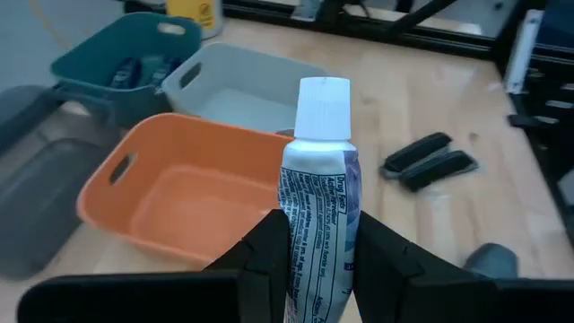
### Image question: is the white cap at (324, 106) up or down from the silvery-white tube?
up

### Does the white cap at (324, 106) have a width above 3.4 cm?
no

